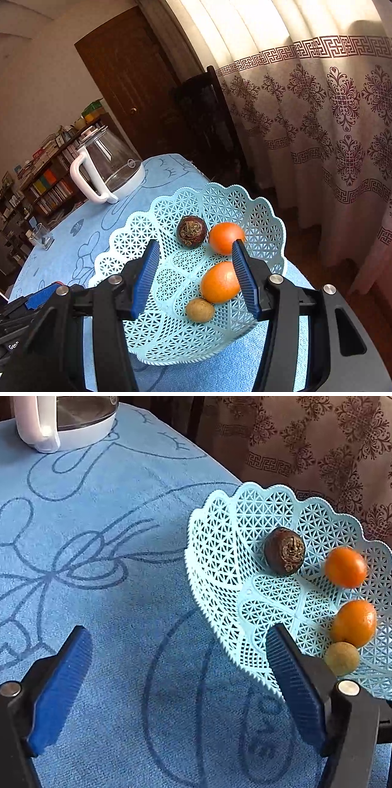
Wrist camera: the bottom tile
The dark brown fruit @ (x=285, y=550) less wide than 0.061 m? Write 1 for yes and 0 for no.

1

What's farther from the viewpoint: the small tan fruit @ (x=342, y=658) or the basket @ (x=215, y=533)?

The basket is the farther one.

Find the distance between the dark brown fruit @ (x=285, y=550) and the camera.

Looks like 0.242 m.

